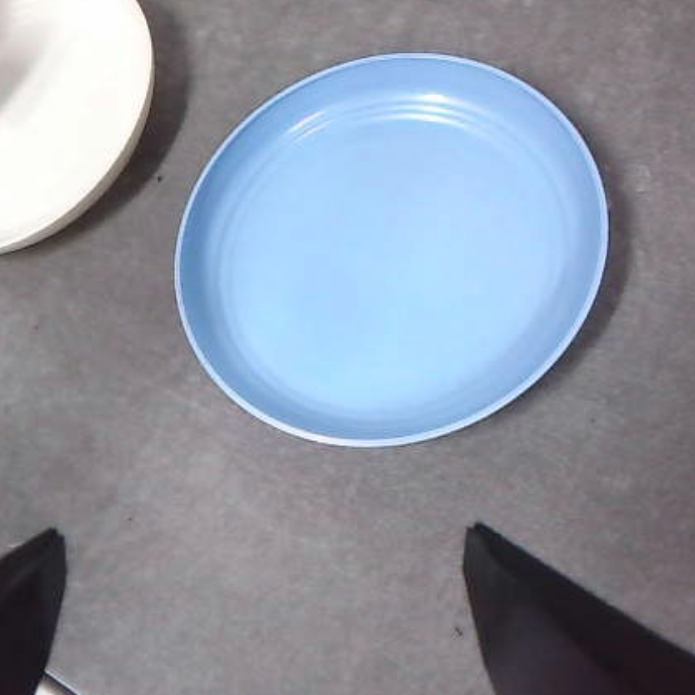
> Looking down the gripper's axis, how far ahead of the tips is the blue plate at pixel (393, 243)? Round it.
Around 10 inches.
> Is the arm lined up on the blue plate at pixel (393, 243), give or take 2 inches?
No.
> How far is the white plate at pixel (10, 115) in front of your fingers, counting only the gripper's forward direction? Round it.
Around 16 inches.
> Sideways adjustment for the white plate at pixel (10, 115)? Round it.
6 inches left.
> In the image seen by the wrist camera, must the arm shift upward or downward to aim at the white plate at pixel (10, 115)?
Up.
